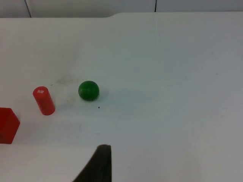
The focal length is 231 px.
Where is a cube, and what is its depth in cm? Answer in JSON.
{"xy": [8, 125], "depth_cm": 41.8}
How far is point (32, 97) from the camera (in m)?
0.505
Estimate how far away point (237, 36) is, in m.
0.644
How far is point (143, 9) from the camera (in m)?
0.724
